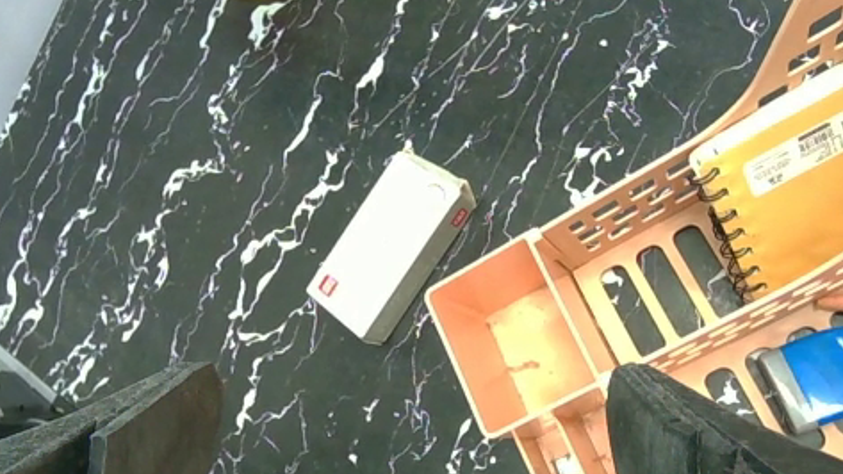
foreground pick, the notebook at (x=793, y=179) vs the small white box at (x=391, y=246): notebook
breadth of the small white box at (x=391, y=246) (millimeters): 60
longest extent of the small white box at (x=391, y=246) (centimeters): 11.5
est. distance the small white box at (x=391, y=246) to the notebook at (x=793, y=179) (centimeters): 23.0
